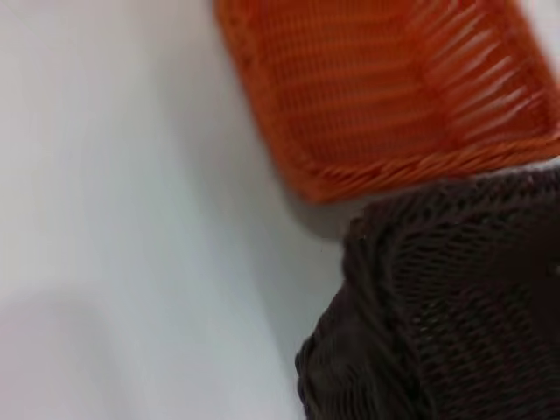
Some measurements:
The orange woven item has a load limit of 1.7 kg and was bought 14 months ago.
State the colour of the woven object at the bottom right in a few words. Very dark brown
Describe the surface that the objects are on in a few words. A plain, pale white surface
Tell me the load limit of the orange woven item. The orange woven item has a load limit of 1.7 kg.
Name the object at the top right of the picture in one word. Basket
For this image, is the surface at (350, 140) less than 700 millimeters away from the camera? yes
